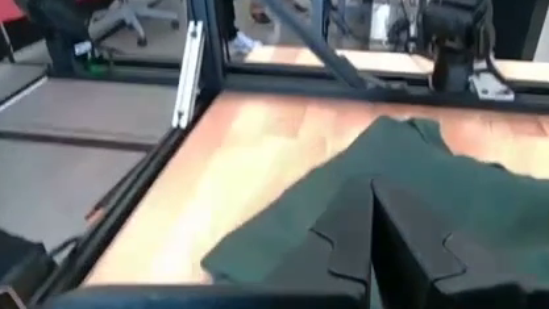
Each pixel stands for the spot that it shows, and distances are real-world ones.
Now find how far the spot at (446, 199) is from the spot at (527, 196).
=> 7.6 cm.
Looking at this photo, what's the depth of the spot at (446, 199)?
=> 40.7 cm.
Of the two, the spot at (111, 117) and the spot at (527, 196), which one is farther back?
=> The spot at (111, 117).
